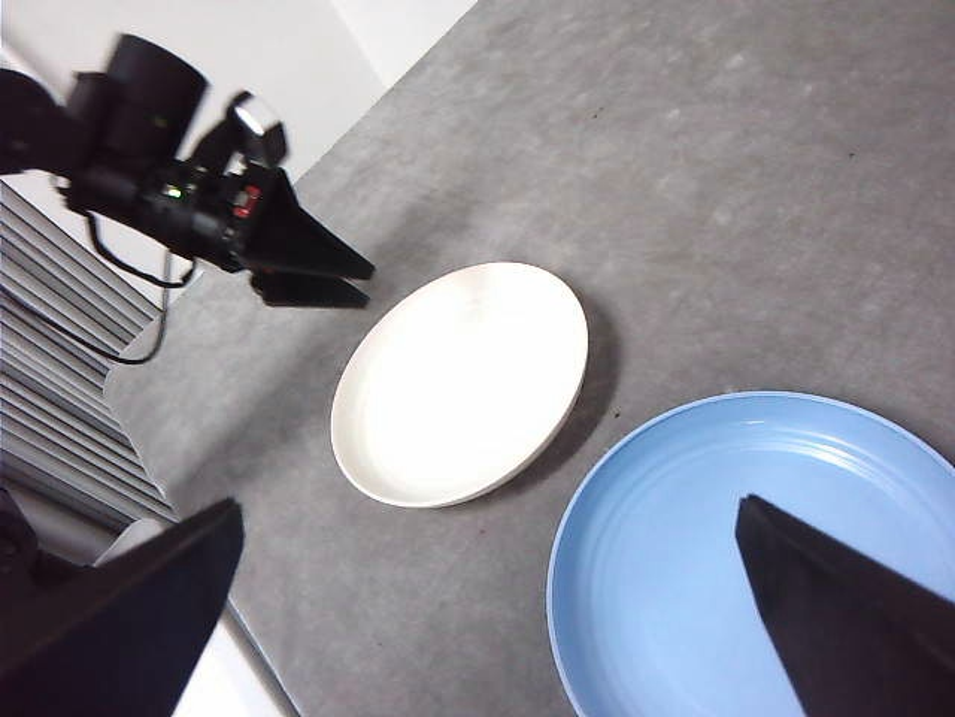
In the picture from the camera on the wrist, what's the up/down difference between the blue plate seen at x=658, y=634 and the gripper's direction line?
17.1 cm down
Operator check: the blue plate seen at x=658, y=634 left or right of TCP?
right
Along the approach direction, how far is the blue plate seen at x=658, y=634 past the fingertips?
15.2 cm
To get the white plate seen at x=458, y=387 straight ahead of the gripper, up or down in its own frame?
down
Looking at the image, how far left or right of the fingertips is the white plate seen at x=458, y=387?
2.2 cm to the left
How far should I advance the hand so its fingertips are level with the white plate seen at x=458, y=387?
33.5 cm
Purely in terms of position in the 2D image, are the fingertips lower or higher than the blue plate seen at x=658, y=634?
higher
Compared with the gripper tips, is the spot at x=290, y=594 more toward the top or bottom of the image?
bottom
